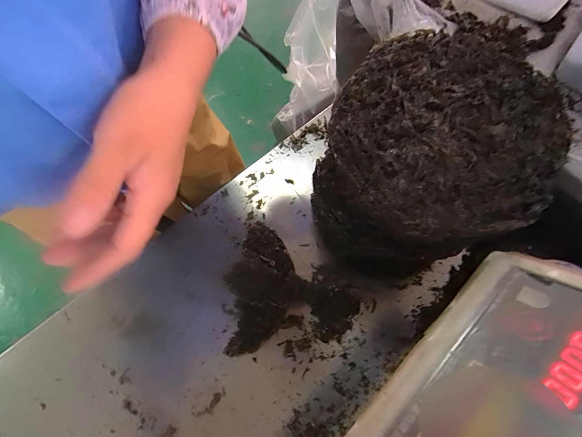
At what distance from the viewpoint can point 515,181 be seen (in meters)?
0.266

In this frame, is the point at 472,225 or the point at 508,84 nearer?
the point at 472,225

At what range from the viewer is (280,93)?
1458 millimetres

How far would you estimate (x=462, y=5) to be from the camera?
425 mm

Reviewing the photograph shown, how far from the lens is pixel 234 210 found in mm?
511

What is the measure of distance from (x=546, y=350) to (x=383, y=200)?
0.152m

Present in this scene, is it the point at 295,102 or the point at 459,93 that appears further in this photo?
the point at 295,102

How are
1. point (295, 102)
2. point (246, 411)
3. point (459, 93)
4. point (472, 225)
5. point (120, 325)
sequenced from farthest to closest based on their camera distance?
point (295, 102)
point (120, 325)
point (246, 411)
point (459, 93)
point (472, 225)

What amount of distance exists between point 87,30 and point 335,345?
408 millimetres

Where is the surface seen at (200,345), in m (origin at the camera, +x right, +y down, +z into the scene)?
(-0.124, 0.174, 0.432)

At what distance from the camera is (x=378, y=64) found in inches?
11.71

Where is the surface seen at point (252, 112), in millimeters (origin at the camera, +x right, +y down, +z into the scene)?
(-176, -487, 1434)

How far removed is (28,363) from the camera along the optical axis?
1.409 feet

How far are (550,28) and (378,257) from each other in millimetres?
380

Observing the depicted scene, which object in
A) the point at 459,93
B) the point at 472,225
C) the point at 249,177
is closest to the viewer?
the point at 472,225

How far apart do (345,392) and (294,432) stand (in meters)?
0.078

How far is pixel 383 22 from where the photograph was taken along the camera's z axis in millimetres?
424

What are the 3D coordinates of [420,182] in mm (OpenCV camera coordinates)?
(115, -32, 272)

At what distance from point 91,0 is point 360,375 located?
1.464ft

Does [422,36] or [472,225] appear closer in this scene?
[472,225]

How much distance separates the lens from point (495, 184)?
0.266m

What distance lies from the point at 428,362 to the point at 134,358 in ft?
1.247

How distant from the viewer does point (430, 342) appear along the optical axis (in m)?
0.238
